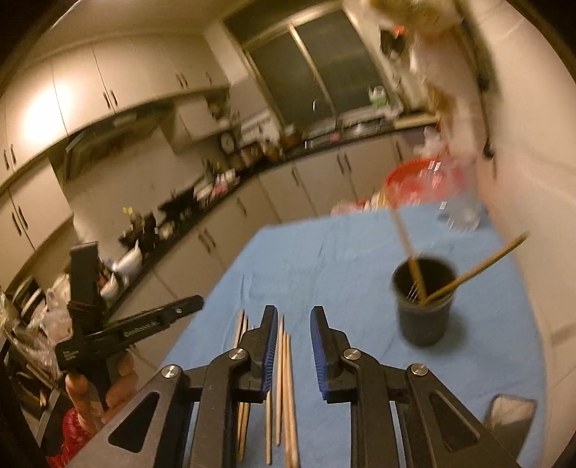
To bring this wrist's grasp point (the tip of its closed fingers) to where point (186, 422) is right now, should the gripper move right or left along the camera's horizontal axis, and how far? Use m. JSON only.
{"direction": "left", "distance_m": 0.036}

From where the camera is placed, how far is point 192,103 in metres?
1.424

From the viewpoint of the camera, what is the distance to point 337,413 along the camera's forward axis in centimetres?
22.1

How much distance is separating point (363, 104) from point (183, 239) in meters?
1.810

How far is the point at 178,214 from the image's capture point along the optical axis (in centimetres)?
136.6

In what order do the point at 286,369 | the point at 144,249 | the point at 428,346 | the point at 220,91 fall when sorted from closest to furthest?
1. the point at 428,346
2. the point at 286,369
3. the point at 144,249
4. the point at 220,91

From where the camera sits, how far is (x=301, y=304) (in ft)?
1.337

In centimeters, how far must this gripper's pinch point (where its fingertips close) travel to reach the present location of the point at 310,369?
21.0

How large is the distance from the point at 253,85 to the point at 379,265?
213.8cm

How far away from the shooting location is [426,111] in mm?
1114

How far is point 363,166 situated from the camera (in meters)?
1.363

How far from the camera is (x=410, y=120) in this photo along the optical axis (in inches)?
42.90

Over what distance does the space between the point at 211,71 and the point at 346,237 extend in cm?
214.2

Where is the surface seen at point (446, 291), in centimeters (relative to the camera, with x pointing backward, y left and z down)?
(-19.4, -16.6, 4.0)

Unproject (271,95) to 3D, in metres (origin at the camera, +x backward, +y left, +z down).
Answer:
(-1.774, 0.195, -1.561)

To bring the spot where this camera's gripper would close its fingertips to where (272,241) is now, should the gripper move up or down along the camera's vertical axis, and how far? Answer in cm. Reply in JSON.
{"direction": "up", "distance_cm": 7.5}

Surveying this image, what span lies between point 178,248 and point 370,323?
1.097 metres

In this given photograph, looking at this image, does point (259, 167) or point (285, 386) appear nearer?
point (285, 386)

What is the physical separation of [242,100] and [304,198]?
1.251 meters

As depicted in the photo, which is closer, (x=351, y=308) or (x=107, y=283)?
(x=351, y=308)

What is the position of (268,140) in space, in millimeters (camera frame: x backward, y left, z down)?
(-1908, 219, -1078)

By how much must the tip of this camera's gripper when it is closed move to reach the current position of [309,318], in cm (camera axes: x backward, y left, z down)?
(-24.6, -2.9, 7.5)

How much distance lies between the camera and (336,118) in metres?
1.662

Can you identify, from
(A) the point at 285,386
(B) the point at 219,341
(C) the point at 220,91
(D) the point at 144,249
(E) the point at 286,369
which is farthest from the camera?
(C) the point at 220,91

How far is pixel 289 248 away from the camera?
1.937 feet

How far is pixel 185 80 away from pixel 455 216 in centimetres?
202.9

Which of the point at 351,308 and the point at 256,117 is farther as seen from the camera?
the point at 256,117
